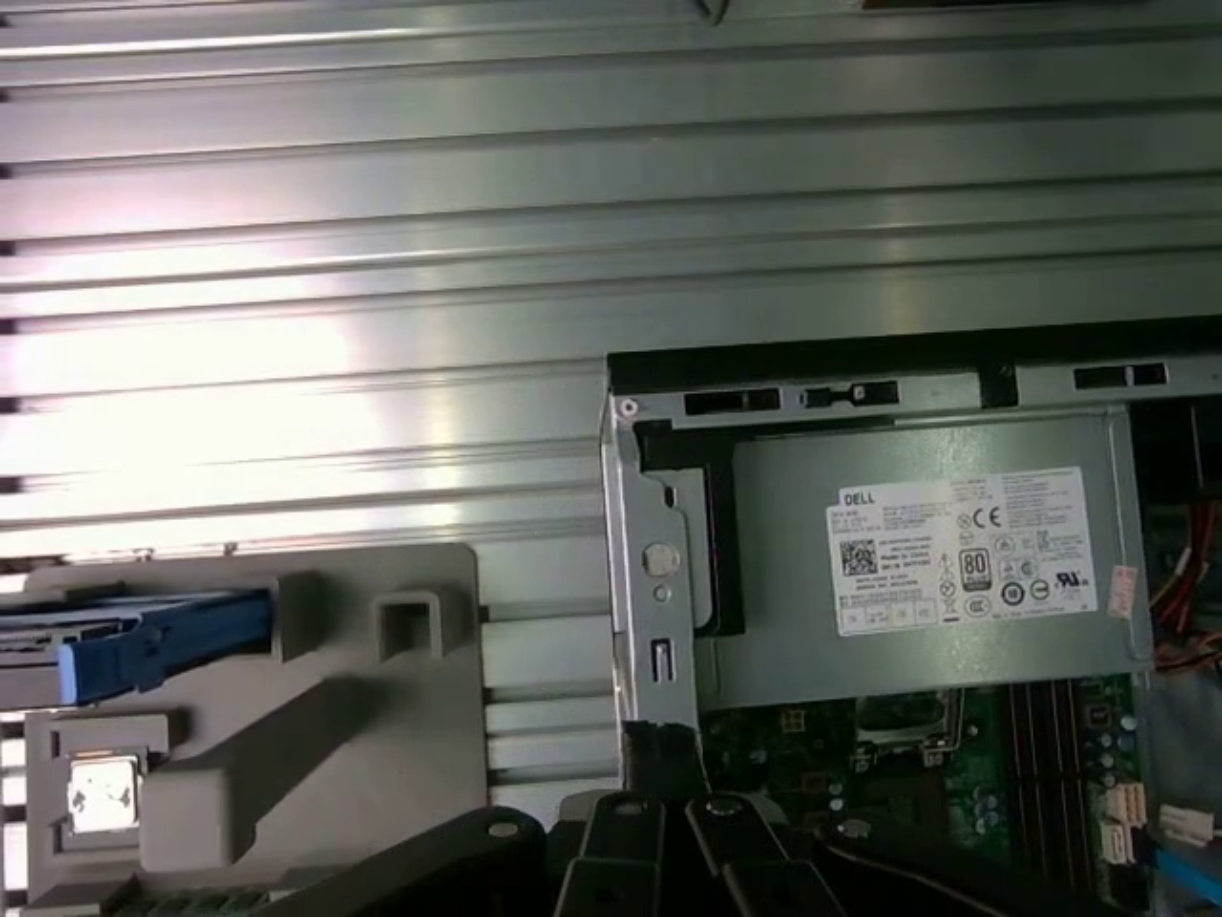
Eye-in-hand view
Turned upside down by a half turn, would the image show the grey fixture in its left half?
[1] yes
[2] no
[2]
Is the grey fixture closer to the image's left edge than to its right edge?
[1] no
[2] yes
[2]
Should a centred tool travel away from or towards the left side of the frame to grab the power supply?
[1] towards
[2] away from
[2]
Cropping away the upper part of the picture bit by bit, which of the grey fixture or the power supply is the last to remain?
[1] the grey fixture
[2] the power supply
[1]
Turning the picture 90 degrees clockwise into portrait, which half would hold the power supply, the top or bottom?
[1] top
[2] bottom
[2]
Does the power supply miss out on being the less distant of it and the grey fixture from the lens?
[1] no
[2] yes
[1]
